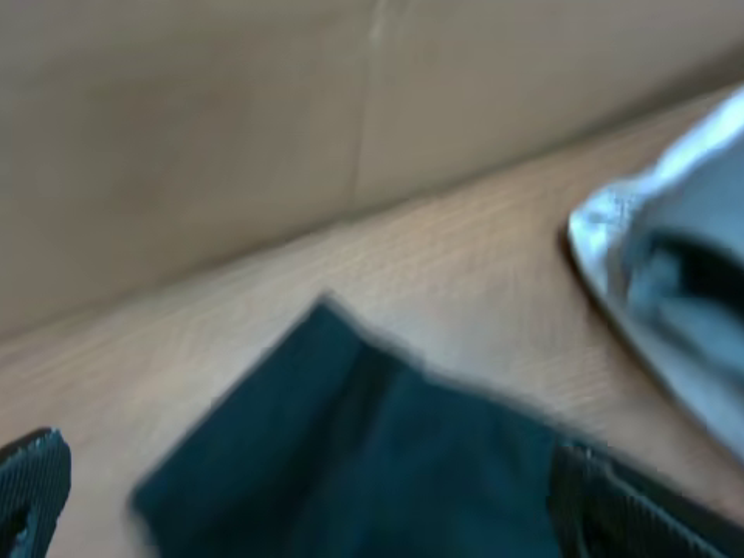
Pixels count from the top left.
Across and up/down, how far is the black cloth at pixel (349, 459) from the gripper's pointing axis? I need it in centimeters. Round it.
right 2 centimeters and down 13 centimeters

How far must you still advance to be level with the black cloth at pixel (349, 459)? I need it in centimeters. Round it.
around 13 centimeters

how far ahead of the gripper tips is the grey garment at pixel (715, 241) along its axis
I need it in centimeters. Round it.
around 14 centimeters

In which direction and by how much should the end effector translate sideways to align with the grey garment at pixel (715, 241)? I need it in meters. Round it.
right 0.18 meters

